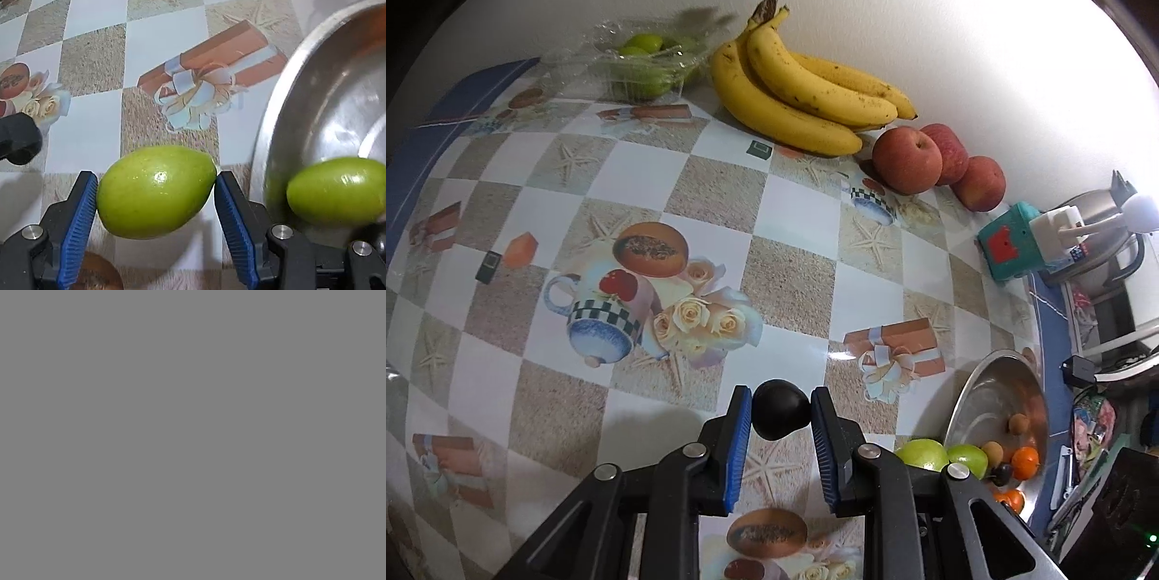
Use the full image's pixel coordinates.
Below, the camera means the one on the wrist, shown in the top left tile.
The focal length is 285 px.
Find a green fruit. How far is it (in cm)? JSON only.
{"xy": [157, 197], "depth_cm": 10.5}
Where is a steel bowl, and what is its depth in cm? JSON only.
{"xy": [331, 65], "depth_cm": 14.1}
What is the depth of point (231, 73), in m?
0.182
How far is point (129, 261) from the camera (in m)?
0.158
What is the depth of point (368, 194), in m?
0.097
